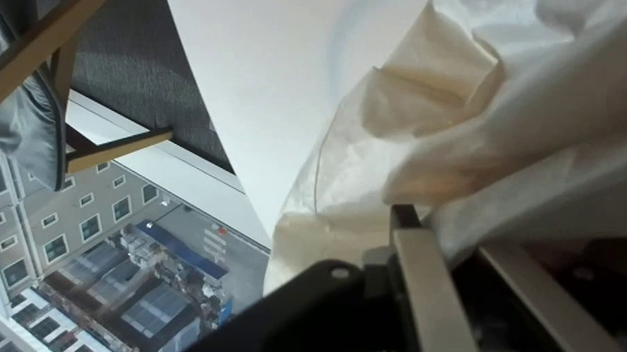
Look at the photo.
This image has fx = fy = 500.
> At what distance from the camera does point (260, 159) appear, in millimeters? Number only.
310
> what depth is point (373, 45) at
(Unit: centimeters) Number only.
22.7
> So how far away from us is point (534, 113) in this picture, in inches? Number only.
5.4
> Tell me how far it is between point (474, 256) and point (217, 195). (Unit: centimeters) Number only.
147.3
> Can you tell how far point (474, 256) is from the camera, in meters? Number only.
0.133
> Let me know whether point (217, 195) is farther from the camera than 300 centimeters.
no
